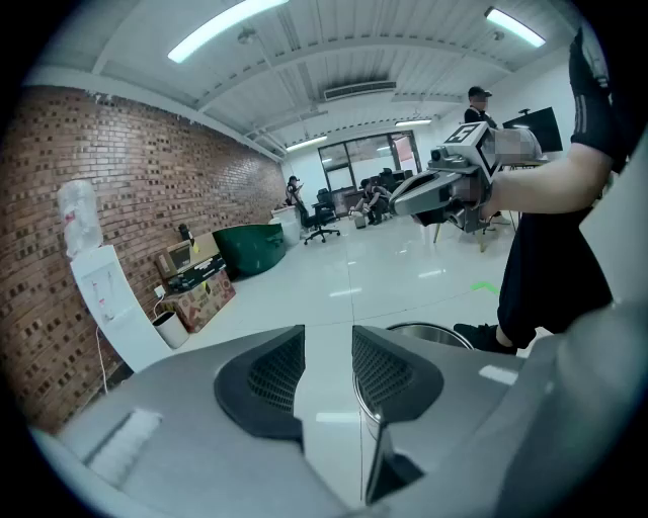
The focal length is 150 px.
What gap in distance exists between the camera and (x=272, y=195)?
3788 mm

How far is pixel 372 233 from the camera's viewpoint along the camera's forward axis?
2396 millimetres

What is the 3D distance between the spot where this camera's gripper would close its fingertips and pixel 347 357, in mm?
617

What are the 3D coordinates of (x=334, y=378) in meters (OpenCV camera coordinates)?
(0.031, 0.488, 0.499)

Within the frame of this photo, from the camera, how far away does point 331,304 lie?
3.214 ft

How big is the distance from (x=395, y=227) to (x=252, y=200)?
9.074 feet

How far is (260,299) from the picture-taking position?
1253 millimetres

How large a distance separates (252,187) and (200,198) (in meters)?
1.470

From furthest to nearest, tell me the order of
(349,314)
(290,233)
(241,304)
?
1. (290,233)
2. (241,304)
3. (349,314)

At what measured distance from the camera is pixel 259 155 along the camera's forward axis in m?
3.374

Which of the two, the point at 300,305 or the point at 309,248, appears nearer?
the point at 300,305

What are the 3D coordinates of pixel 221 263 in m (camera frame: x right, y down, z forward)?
(-1.085, 0.094, 1.390)

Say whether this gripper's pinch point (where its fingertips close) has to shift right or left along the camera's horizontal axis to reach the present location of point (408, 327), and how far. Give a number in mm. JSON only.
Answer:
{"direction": "right", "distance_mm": 194}

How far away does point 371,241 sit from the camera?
79.36 inches

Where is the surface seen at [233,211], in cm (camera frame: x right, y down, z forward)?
(-154.0, -70.3, 224.7)

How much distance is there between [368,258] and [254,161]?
11.453ft

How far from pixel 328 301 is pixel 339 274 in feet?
1.256

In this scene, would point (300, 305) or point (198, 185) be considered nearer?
point (300, 305)

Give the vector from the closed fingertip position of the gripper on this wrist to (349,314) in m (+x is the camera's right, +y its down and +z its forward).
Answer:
(0.125, 0.292, 0.731)

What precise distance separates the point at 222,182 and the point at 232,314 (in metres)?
2.095

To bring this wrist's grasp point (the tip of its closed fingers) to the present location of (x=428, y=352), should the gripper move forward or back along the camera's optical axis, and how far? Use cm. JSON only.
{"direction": "back", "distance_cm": 5.6}

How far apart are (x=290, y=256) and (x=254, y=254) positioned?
62.4 cm

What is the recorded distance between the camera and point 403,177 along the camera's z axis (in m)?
3.828

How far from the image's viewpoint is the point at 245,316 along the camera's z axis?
41.79 inches

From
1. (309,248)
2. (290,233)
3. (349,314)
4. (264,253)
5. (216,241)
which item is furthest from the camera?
(290,233)

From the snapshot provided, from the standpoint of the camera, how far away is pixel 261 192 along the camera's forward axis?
3258 millimetres

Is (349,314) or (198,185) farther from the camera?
(198,185)
